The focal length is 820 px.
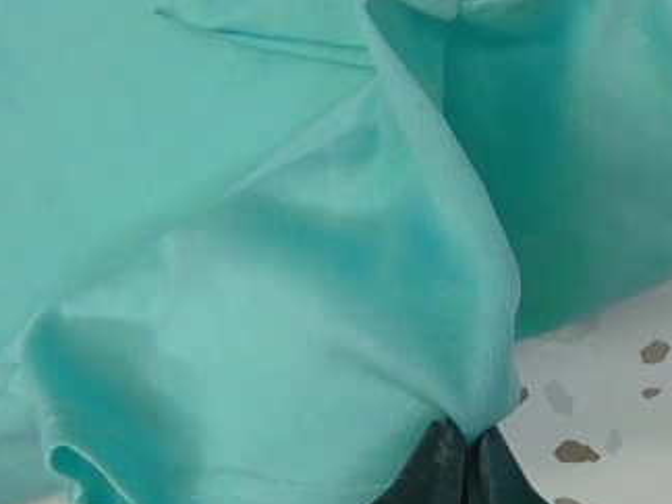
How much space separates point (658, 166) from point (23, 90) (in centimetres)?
18.8

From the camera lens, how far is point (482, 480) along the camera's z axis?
108mm

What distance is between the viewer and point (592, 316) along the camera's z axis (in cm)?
22.4

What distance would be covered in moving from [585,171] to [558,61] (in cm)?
2.8

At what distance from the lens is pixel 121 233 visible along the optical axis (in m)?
0.27

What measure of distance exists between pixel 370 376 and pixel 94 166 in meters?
0.13

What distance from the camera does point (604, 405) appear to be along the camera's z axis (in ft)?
0.75

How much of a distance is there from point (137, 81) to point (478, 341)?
0.483ft

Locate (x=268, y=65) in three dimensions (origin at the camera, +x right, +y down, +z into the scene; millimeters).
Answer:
(-18, -51, 238)

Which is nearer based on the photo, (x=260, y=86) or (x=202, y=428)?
(x=202, y=428)

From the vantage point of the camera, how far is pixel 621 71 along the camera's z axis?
0.19 m

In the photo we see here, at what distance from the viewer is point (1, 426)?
292mm

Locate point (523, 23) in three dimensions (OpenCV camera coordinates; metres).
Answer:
(0.045, -0.055, 0.198)

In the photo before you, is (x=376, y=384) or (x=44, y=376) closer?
(x=376, y=384)

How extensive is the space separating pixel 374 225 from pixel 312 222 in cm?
1.6

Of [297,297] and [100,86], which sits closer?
[297,297]

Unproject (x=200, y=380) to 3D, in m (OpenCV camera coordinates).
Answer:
(-0.032, 0.031, 0.202)

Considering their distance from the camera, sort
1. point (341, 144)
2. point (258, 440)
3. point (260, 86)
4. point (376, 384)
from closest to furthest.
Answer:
point (376, 384) → point (258, 440) → point (341, 144) → point (260, 86)

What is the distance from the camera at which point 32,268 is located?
28.0 cm

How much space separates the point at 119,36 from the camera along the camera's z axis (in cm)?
25.4

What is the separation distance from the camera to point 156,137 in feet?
0.84

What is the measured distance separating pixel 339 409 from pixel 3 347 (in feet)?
0.51

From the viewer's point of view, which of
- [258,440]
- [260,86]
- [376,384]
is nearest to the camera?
[376,384]
